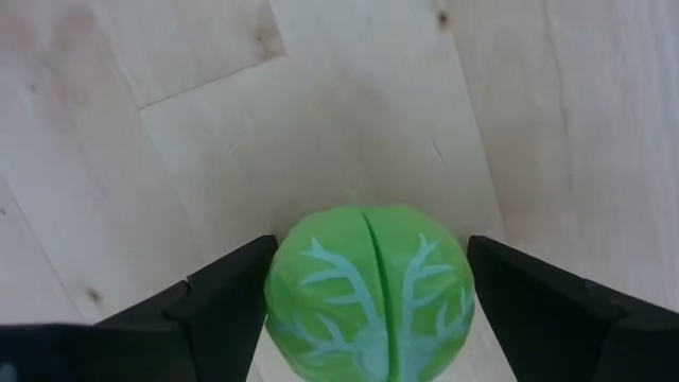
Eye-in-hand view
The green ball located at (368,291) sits 3.6 centimetres from the gripper's fingertips.
